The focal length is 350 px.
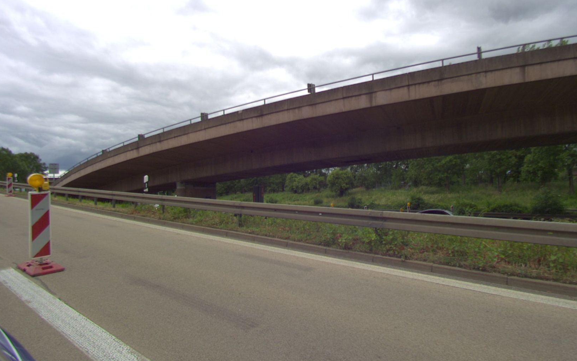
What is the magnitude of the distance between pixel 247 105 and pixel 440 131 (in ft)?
34.4

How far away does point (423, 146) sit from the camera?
18.9 m

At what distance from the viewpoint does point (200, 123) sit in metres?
21.5

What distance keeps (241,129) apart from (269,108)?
84.8 inches

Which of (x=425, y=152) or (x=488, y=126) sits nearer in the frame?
(x=488, y=126)

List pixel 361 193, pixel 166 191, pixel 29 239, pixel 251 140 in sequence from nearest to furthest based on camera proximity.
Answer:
pixel 29 239 < pixel 251 140 < pixel 166 191 < pixel 361 193

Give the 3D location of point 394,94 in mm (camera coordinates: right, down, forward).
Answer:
(4710, -3703, 15593)

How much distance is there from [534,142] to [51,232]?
71.7 feet

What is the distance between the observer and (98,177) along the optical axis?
3569 cm

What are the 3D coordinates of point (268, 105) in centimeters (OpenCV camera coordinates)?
(-105, -389, 1867)

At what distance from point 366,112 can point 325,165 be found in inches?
255

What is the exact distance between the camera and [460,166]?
51.0m

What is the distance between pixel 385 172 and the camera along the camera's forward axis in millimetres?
67607

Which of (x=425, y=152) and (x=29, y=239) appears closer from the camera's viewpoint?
(x=29, y=239)

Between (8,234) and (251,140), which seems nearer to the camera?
(8,234)

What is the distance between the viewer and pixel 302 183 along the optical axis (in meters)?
76.5

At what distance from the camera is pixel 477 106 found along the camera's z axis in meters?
16.7

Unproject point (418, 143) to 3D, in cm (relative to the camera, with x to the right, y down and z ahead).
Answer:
(701, -197, 1900)

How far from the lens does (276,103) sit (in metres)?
18.4

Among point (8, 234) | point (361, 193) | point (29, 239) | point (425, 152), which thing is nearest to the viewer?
point (29, 239)

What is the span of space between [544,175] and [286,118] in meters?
39.3

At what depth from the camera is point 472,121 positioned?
17991mm

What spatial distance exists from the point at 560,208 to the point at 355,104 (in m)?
17.0
